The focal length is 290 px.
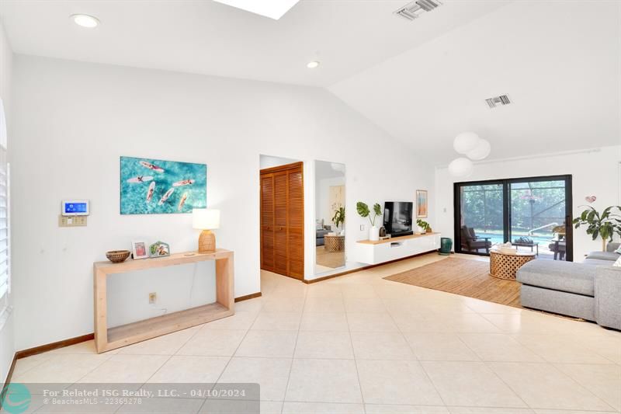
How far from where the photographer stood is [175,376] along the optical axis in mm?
2273

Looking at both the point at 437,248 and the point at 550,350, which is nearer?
the point at 550,350

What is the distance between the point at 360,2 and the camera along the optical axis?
254 centimetres

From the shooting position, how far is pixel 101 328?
261 centimetres

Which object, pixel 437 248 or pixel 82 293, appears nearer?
pixel 82 293

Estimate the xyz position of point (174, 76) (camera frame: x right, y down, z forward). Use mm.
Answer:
(-1627, -1558, 3418)

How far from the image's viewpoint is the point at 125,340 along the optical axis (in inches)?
108

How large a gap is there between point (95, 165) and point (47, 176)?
1.26 ft

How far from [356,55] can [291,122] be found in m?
1.48

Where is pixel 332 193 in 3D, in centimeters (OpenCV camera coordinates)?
(41, -24, 527)

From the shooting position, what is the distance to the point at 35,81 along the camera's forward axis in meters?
2.63

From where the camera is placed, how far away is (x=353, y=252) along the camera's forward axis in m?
5.71

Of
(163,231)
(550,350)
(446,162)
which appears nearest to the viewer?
(550,350)

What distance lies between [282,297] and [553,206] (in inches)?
252

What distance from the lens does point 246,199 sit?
13.4ft

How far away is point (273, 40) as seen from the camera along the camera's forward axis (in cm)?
292

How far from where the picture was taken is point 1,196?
205cm

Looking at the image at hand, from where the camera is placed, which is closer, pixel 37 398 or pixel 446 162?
pixel 37 398

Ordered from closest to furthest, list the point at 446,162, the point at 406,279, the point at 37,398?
the point at 37,398 → the point at 406,279 → the point at 446,162

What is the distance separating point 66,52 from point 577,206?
8.68 m

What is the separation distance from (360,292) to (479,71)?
12.3 feet

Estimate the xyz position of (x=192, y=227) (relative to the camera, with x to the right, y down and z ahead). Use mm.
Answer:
(-1448, 248, 3523)

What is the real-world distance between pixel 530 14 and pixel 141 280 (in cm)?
526
